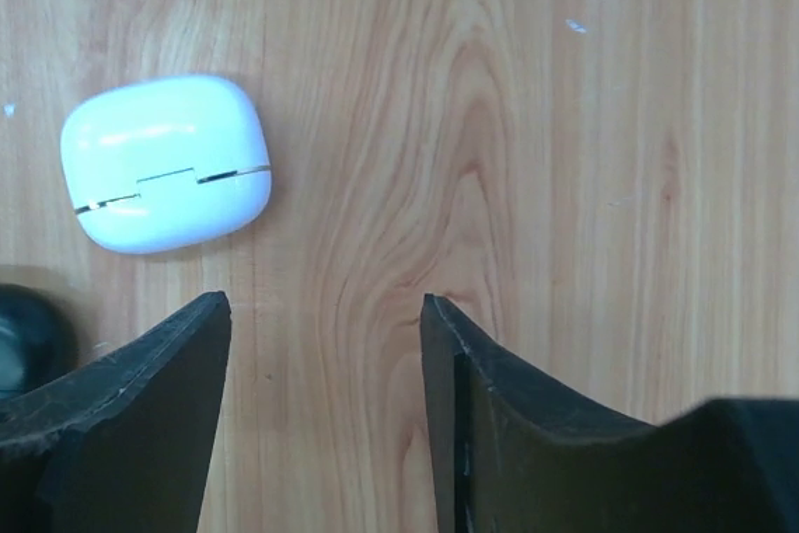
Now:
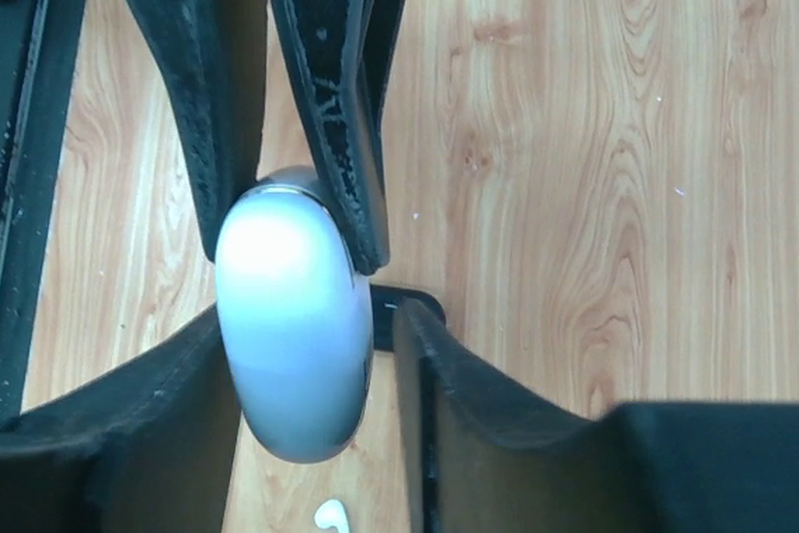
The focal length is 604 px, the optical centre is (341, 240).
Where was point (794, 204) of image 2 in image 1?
[786, 43]
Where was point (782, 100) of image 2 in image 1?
out of view
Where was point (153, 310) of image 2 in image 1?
out of view
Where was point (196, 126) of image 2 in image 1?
moved
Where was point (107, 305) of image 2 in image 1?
out of view
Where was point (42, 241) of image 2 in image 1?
out of view
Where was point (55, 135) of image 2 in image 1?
out of view
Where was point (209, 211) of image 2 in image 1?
moved
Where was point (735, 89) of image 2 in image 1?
out of view
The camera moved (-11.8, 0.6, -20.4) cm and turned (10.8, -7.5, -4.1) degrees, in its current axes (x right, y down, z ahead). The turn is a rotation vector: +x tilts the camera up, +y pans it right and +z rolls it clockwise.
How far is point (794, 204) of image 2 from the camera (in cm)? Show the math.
In image 1: (786, 43)
Lens distortion: small
Without the rotation = (786, 43) rotated by (-10.8, 7.5, 4.1) degrees = (910, 185)
Parallax in x = 910 - 794 = 116 px
Pixels from centre = 910 - 341 = 569 px
Depth = (focal length * move right - pixels from centre * move ahead) / parallax = (604 * (-11.8) - 569 * (-20.4)) / 116 = (-7127.2 - (-11607.6)) / 116 = 4480.4 / 116 = 38.6 cm
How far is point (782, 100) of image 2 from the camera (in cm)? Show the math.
In image 1: out of view, so can't triangulate
Estimated depth ≈ 40.3 cm
